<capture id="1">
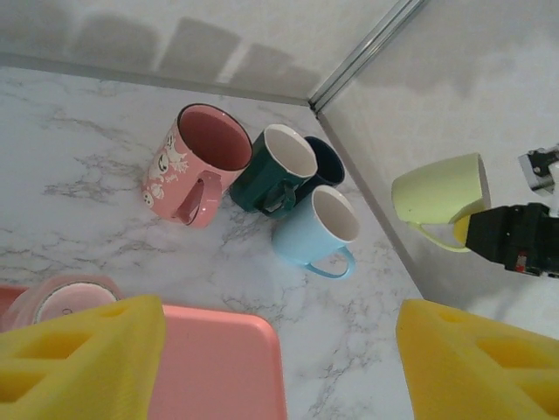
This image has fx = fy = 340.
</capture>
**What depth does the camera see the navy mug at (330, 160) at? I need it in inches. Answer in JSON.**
{"answer_in": 21.7}

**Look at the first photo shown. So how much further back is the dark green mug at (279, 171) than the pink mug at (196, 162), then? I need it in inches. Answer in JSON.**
{"answer_in": 3.3}

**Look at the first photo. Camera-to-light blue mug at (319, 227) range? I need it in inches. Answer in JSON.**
{"answer_in": 16.2}

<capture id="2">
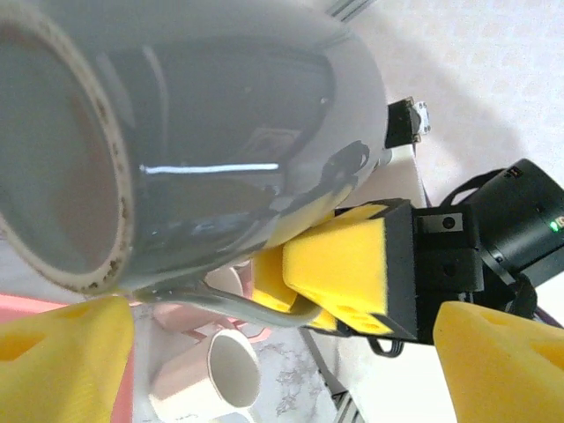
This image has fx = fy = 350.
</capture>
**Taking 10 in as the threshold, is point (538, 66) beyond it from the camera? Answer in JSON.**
{"answer": true}

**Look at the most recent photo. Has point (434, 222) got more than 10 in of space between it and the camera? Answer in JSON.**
{"answer": false}

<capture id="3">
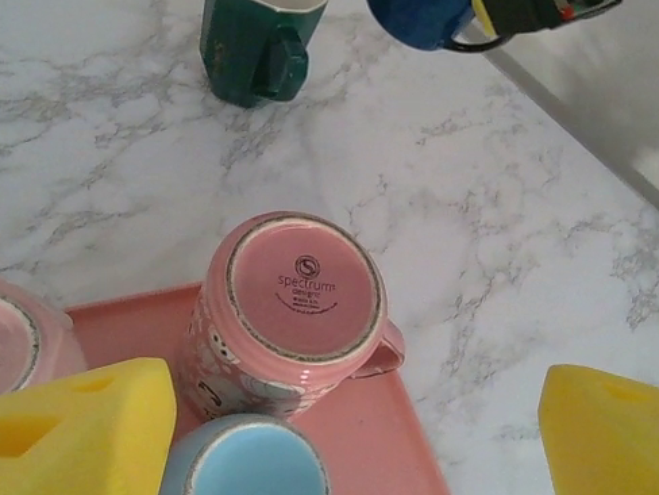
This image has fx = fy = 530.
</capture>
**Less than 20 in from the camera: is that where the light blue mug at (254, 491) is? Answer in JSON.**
{"answer": true}

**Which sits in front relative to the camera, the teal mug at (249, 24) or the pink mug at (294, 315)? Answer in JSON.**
{"answer": "pink mug"}

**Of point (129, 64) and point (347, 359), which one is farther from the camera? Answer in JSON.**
{"answer": "point (129, 64)"}

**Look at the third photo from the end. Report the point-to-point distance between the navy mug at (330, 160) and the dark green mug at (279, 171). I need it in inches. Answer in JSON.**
{"answer_in": 6.6}

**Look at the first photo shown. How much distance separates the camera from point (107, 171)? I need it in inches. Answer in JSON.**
{"answer_in": 15.4}

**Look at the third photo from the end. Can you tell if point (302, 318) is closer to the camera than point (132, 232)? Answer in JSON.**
{"answer": false}

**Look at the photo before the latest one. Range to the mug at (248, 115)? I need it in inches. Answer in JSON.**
{"answer_in": 2.4}

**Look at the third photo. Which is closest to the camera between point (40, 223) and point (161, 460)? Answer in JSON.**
{"answer": "point (161, 460)"}

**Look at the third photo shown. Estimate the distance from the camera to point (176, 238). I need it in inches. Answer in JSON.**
{"answer_in": 14.3}

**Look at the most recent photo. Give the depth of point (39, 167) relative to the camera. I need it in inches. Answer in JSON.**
{"answer_in": 14.0}

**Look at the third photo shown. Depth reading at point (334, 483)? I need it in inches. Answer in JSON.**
{"answer_in": 12.5}

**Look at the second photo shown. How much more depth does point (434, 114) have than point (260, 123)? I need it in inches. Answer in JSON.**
{"answer_in": 23.8}

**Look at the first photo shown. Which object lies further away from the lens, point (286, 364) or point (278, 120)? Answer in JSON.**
{"answer": "point (278, 120)"}

